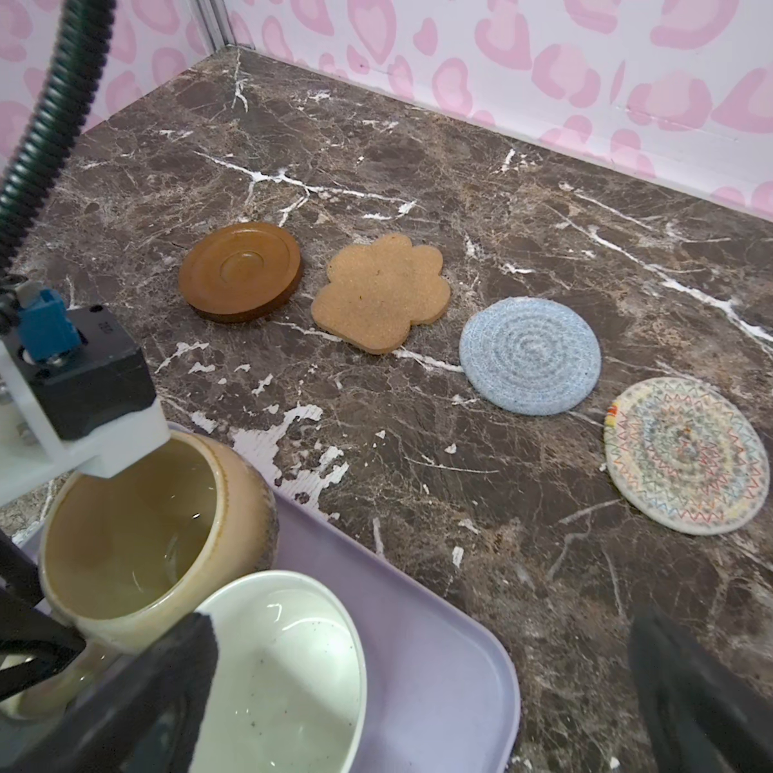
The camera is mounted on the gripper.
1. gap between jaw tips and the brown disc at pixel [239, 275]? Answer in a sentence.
The gap from the gripper tips to the brown disc at pixel [239, 275] is around 14.6 inches.
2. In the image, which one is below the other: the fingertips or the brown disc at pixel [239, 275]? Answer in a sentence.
In the image, the fingertips are below the brown disc at pixel [239, 275].
